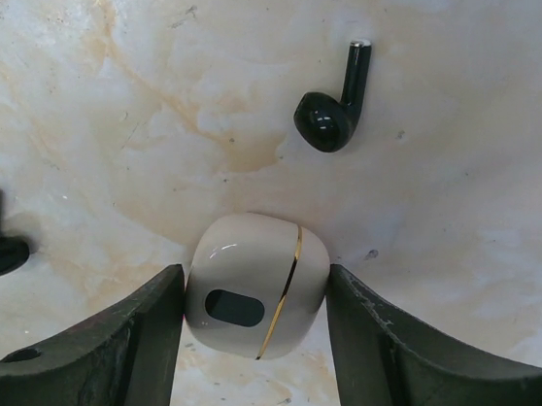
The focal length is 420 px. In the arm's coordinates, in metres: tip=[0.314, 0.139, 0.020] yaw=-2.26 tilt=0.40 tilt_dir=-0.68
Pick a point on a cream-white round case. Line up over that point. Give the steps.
Cream-white round case: at (255, 287)
Going straight down, the gripper lands at: (255, 273)
Gap right in the picture ≈ 0.001 m
Gap up in the picture ≈ 0.007 m (measured in the arm's xy plane; from this camera angle, the point appears below the landing spot)
Picture right, in the arm's axes = (cos(yaw), sin(yaw)) = (cos(-2.26), sin(-2.26)) = (-0.636, -0.772)
Picture up, in the arm's axes = (-sin(yaw), cos(yaw)) = (0.772, -0.636)
Move = gap right * picture right + gap up * picture up = 0.001 * (-0.636, -0.772) + 0.007 * (0.772, -0.636) = (0.005, -0.005) m
New position = tip + move = (0.314, 0.139) + (0.005, -0.005) = (0.319, 0.134) m
Distance to move = sqrt(0.005^2 + (-0.005)^2) = 0.007 m
Lined up already (within 0.02 m)? 0.007 < 0.02, so yes
